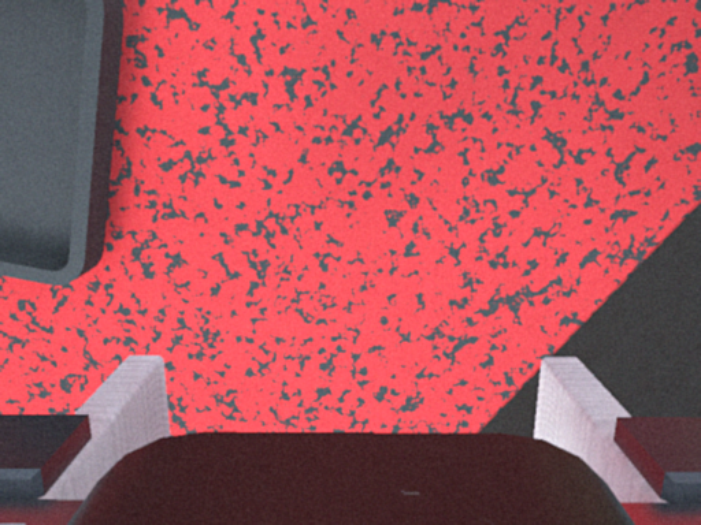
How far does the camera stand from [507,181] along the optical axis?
0.582ft

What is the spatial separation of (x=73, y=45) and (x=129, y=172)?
0.040 m

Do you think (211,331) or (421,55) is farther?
(211,331)

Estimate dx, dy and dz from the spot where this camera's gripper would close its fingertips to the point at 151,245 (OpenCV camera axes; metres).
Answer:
(-0.066, -0.037, 0.055)

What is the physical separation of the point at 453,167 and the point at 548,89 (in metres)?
0.037

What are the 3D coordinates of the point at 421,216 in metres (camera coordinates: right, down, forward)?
(0.023, -0.015, 0.180)

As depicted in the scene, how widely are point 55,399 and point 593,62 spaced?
0.213 meters

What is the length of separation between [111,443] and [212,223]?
94 mm

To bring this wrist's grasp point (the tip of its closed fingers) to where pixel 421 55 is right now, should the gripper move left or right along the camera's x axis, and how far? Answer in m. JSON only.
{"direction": "right", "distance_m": 0.021}

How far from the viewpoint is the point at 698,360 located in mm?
560

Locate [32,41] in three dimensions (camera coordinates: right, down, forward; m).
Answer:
(-0.094, -0.066, 0.164)

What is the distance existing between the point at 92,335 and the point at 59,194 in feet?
0.163

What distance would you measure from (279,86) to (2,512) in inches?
5.19

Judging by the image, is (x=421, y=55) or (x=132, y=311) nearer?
(x=421, y=55)

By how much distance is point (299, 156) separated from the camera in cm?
17.6

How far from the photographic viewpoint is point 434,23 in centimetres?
16.5

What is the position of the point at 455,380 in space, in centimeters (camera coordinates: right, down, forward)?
(3.7, 4.2, 19.6)

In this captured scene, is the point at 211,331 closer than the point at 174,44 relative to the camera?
No

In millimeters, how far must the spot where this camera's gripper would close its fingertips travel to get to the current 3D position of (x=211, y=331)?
80

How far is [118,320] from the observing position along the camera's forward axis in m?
0.191

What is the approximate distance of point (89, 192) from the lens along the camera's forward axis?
16.5 centimetres

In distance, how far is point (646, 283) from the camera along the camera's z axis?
2.313 ft

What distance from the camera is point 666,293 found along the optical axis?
664mm

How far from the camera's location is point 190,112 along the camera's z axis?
0.565 feet
